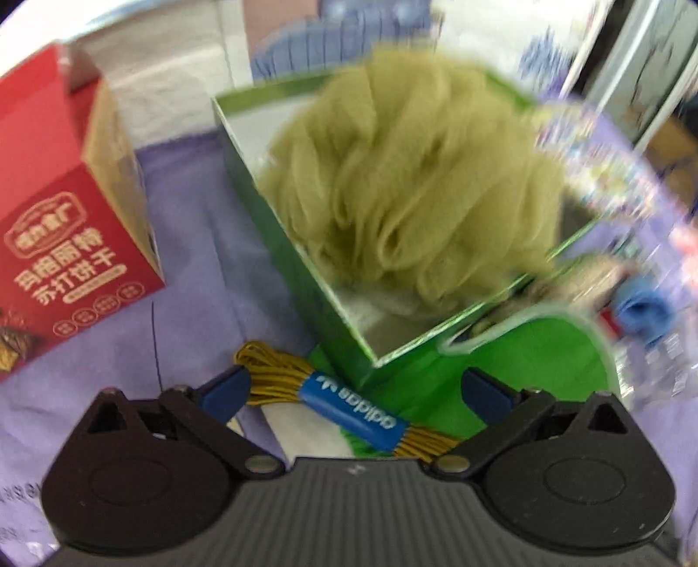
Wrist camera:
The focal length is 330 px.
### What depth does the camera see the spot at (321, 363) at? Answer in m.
It's 0.177 m away.

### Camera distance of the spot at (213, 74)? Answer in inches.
Estimated at 7.5 in.

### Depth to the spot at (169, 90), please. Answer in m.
Roughly 0.180 m.

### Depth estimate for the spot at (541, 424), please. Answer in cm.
I'd estimate 7.9 cm.

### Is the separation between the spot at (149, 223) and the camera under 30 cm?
yep

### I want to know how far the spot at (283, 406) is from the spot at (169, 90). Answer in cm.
approx 23.8 cm

